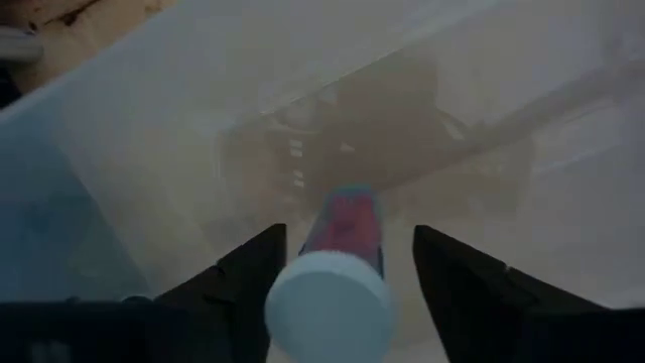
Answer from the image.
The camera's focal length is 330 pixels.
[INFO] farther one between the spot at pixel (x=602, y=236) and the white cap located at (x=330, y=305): The spot at pixel (x=602, y=236).
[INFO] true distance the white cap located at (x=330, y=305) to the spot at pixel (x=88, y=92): 13.6 cm.
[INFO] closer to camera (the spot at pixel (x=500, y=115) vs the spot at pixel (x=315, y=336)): The spot at pixel (x=315, y=336).
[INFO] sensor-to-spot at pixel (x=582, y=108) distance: 11.3 cm.
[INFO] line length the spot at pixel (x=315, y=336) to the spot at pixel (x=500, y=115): 9.9 cm.
